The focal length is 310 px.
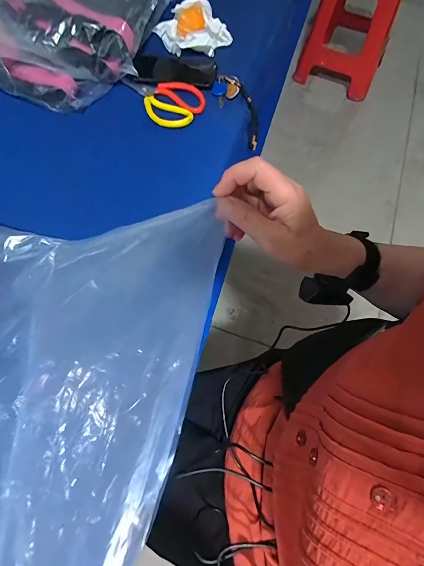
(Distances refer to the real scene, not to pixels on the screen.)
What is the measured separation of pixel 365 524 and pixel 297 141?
1.612m

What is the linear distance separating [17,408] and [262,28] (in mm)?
1799

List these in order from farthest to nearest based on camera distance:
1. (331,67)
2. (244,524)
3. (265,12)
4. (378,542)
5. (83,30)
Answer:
(331,67) → (265,12) → (83,30) → (244,524) → (378,542)

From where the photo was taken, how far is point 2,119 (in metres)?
0.600

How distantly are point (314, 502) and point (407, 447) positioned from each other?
2.89 inches

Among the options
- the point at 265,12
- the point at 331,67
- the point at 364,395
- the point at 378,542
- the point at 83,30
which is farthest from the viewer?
the point at 331,67

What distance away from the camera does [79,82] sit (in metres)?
0.589

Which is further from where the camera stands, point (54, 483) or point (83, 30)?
point (83, 30)

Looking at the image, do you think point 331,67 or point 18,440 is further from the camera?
point 331,67

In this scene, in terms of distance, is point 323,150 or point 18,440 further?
point 323,150

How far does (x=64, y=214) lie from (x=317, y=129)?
1419 mm

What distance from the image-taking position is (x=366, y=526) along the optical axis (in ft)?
0.606

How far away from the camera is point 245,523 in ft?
1.178

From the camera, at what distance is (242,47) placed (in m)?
1.581

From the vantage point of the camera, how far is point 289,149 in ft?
4.868

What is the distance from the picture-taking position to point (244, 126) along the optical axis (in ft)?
2.120

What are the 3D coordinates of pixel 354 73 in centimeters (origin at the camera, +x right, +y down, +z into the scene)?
(74.2, -109.2, 162.0)

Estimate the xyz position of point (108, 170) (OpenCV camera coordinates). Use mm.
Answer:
(-217, -236, 654)

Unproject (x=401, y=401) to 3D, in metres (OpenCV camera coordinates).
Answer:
(0.122, 0.076, 0.200)

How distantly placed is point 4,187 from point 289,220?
61.7 cm

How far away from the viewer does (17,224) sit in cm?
66.1

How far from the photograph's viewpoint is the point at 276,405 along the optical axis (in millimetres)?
390

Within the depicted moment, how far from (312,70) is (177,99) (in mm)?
1455
